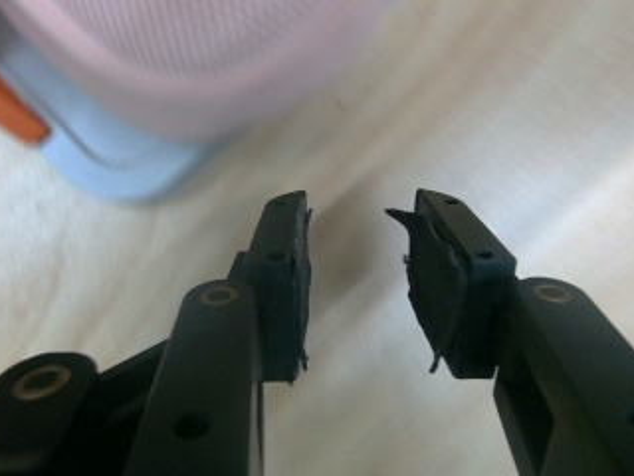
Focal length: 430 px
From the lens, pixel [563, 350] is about 6 cm away.
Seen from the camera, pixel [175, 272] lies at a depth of 13 cm.
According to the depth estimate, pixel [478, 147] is 13 cm from the camera.
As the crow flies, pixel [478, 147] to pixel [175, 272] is 10 cm.
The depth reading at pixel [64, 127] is 12 cm.
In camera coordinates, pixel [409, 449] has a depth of 13 cm.
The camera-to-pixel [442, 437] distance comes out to 13 cm.
